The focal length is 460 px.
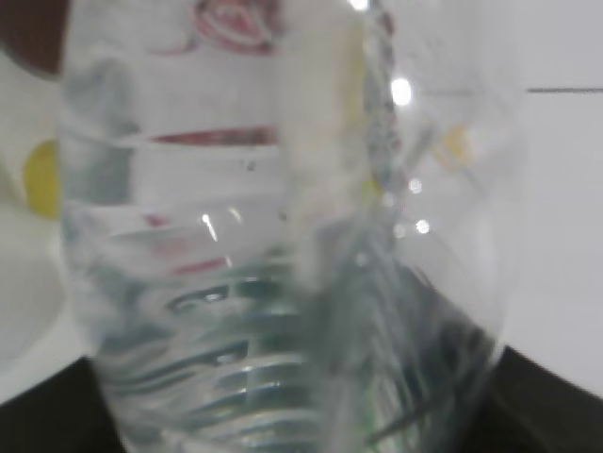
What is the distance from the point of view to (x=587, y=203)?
0.378 m

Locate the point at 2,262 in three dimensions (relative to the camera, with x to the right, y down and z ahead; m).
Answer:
(-0.150, 0.027, 0.232)

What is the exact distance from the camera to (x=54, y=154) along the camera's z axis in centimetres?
25.1

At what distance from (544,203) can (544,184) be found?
0.052 feet

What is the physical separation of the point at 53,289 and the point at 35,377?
4.8 cm

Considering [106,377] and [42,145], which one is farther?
[42,145]

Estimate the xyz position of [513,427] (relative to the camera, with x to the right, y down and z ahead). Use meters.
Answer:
(0.026, 0.027, 0.058)

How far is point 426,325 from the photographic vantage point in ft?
0.298

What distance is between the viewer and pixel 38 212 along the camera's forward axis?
0.247 metres

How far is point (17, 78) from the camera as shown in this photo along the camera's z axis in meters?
0.234

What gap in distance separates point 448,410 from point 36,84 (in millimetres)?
255

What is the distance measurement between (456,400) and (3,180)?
0.780ft

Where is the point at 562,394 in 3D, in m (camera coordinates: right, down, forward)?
(0.037, 0.027, 0.067)

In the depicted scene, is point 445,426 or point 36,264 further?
point 36,264

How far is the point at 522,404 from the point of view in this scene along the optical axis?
0.064 meters

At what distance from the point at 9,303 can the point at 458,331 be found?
0.233m

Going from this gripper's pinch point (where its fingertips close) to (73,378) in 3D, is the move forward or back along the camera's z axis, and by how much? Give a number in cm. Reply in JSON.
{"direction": "back", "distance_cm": 4.7}

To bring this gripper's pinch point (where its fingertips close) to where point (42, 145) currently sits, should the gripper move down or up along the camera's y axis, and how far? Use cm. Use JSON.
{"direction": "up", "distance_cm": 5.9}

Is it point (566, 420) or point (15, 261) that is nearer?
point (566, 420)

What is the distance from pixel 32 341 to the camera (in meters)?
0.251

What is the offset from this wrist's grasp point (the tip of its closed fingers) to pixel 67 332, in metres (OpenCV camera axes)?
(-0.137, 0.046, 0.151)

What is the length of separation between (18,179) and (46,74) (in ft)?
0.191

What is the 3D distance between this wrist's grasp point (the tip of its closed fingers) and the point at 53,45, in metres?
0.195

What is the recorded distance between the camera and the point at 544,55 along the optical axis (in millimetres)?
396

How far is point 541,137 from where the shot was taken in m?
0.390
